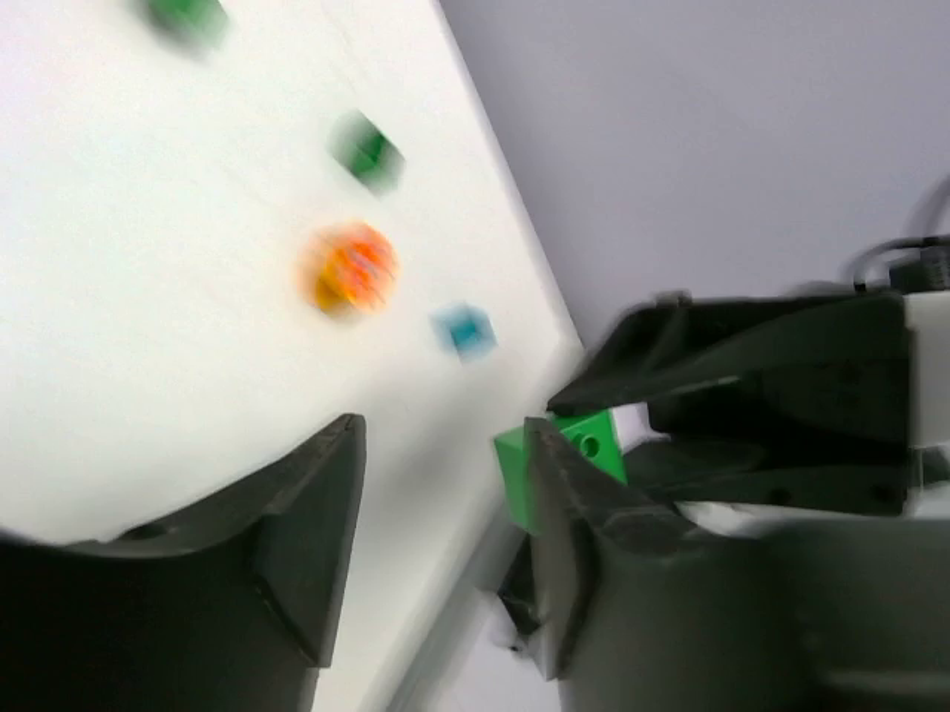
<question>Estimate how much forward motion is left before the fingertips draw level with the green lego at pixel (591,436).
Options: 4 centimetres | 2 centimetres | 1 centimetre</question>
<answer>2 centimetres</answer>
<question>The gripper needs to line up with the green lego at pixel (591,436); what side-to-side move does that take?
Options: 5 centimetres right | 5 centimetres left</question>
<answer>5 centimetres right</answer>
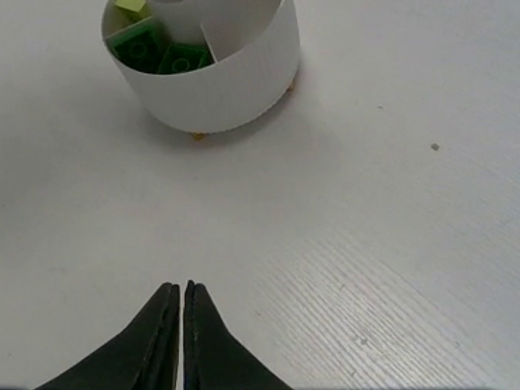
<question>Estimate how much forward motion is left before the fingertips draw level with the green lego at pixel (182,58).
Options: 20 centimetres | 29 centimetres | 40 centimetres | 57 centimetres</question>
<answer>29 centimetres</answer>
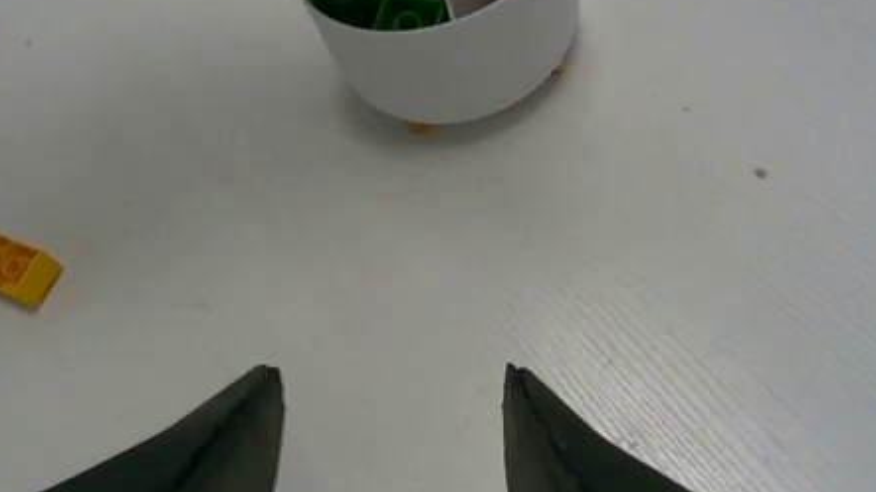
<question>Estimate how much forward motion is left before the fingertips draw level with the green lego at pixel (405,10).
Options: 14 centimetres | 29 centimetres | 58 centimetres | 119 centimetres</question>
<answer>29 centimetres</answer>
